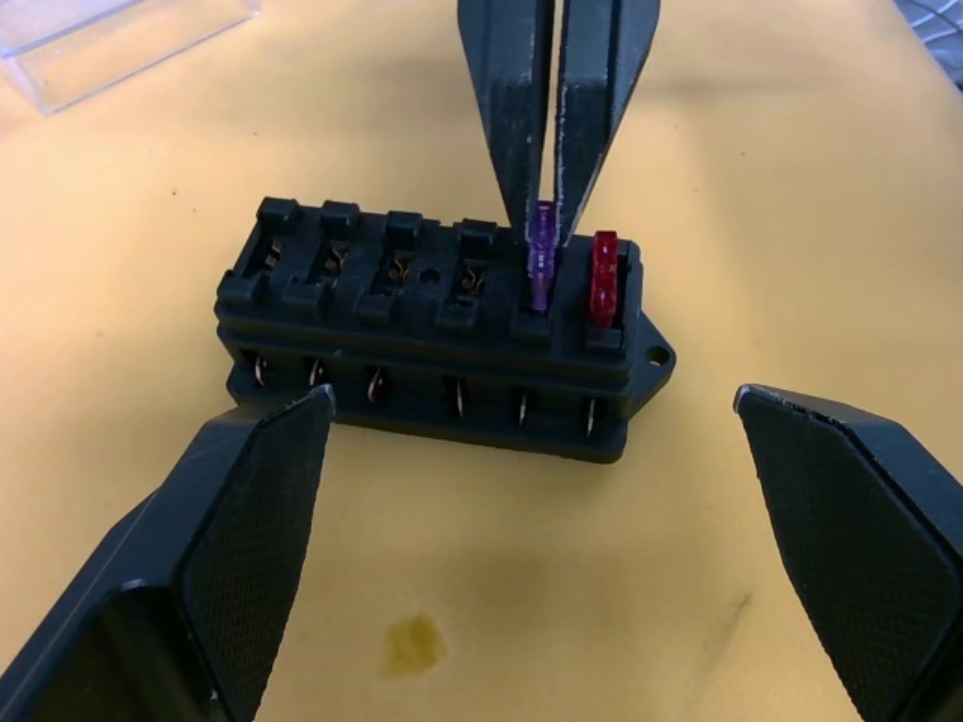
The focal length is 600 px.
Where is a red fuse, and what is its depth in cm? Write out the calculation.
Position in the image: (607, 274)
Edges: (604, 230), (604, 327)
Size in the image = 327 − 230 = 97 px
Real size ≈ 2.0 cm
Depth = focal length × real size / size in the image = 600 × 2.0 / 97 = 12.4 cm
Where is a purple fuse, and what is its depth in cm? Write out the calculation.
Position in the image: (540, 248)
Edges: (539, 310), (544, 201)
Size in the image = √((544 − 539)² + (310 − 201)²) = 109 px
Real size ≈ 2.1 cm
Depth = focal length × real size / size in the image = 600 × 2.1 / 109 = 11.6 cm
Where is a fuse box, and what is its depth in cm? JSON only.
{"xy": [437, 340], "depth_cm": 12.1}
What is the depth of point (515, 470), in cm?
13.4
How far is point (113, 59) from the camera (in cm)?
22.2
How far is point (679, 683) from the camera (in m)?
0.11
